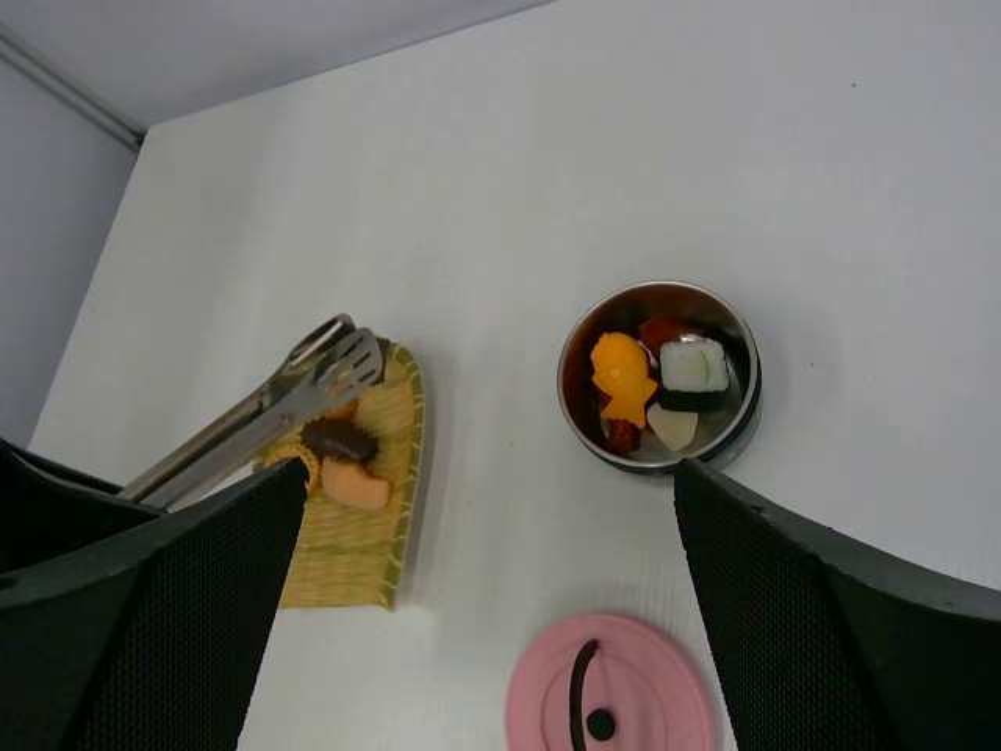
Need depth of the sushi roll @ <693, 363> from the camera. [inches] About 15.1 inches from the camera.
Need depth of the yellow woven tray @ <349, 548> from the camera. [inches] About 18.3 inches from the camera.
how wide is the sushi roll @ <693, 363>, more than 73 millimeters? No
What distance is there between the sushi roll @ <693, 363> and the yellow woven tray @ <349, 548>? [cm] Looks like 28.5 centimeters.
